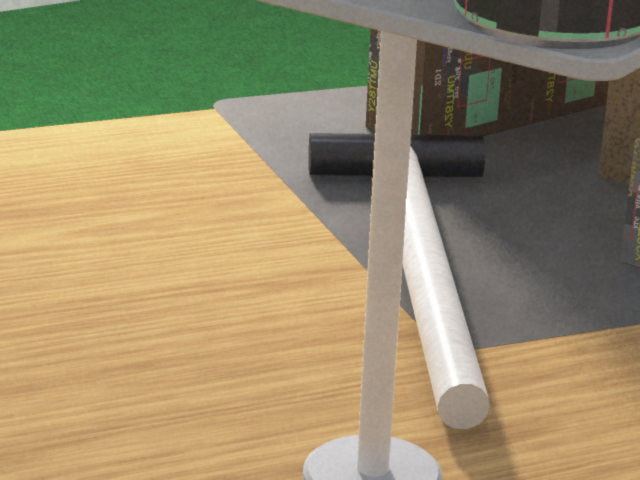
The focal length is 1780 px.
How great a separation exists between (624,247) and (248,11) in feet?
9.65

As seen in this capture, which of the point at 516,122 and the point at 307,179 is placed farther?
the point at 516,122

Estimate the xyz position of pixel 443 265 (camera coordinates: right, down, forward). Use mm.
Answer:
(67, 14, 959)

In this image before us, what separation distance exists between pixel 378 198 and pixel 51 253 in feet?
1.07

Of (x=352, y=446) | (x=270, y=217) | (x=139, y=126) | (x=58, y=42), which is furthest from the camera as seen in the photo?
(x=58, y=42)

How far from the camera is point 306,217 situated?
3.513 ft

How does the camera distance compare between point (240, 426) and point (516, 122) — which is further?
point (516, 122)

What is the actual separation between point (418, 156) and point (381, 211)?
0.39 m

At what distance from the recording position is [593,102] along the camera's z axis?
1.26 m

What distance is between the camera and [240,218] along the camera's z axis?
3.495 ft

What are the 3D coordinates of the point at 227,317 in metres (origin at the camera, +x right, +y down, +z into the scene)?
(-0.049, 0.041, 0.945)

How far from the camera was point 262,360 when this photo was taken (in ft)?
2.96

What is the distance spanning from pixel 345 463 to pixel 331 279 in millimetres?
209

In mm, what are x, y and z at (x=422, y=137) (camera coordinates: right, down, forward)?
(65, -65, 1127)

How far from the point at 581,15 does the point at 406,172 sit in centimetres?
13.8

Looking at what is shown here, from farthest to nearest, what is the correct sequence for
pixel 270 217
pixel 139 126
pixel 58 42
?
pixel 58 42 > pixel 139 126 > pixel 270 217

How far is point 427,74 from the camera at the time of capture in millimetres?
1153

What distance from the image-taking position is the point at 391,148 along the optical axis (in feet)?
2.38

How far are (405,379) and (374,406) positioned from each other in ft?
0.38

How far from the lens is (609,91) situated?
44.26 inches

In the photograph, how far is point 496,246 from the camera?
3.419 feet

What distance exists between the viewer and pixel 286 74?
11.571 ft

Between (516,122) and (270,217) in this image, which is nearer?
(270,217)
